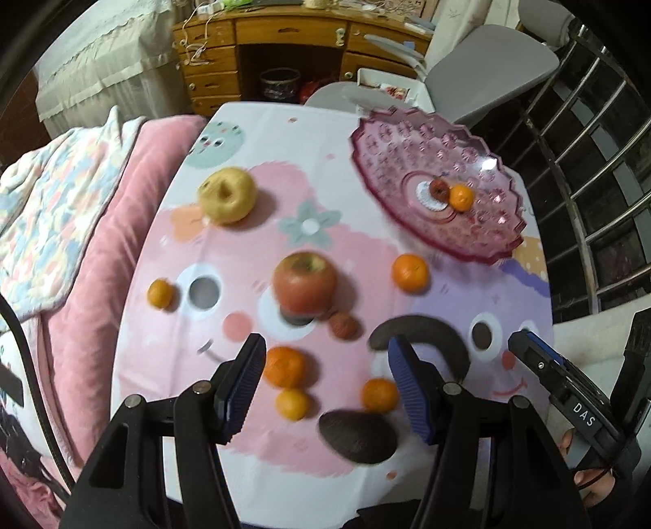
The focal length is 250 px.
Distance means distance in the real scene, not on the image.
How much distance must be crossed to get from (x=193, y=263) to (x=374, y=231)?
0.229 metres

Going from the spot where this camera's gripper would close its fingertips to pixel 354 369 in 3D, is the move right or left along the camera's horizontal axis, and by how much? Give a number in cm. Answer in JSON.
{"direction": "right", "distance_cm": 3.2}

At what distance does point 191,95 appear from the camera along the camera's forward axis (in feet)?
3.155

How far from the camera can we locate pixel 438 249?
9.33 inches

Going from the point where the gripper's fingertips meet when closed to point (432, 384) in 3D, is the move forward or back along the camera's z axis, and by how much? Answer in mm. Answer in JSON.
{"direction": "back", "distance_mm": 52}

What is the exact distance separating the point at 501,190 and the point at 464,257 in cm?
19.1

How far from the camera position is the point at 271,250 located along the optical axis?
29.1 cm

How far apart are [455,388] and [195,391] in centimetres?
9.1

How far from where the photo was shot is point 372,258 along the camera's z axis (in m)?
0.300

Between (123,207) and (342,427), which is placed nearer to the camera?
(342,427)

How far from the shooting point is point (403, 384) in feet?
0.309

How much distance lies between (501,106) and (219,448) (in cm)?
111.0

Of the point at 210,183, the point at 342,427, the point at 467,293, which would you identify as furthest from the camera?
the point at 467,293

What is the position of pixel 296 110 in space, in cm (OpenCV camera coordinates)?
(-5.2, -30.1, 38.3)

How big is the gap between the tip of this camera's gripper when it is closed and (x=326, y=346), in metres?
0.137

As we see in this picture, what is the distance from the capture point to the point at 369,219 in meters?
0.317

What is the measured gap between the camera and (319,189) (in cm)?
32.6

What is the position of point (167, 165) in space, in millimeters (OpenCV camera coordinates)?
(-393, -278, 493)

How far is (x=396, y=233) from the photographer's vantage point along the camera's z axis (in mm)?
315

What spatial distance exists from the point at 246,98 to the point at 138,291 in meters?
1.276

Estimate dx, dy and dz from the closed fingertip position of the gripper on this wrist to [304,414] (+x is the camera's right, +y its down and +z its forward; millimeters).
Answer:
(-19, 99, 86)

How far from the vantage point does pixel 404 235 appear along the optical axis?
0.315 metres

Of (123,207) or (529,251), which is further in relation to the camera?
(123,207)

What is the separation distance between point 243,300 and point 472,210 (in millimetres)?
350

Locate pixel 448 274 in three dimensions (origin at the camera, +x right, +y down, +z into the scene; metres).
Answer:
(0.165, -0.002, 0.304)

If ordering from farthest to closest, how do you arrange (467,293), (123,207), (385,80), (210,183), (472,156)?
(385,80) → (123,207) → (472,156) → (467,293) → (210,183)

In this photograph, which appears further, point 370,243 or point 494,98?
point 494,98
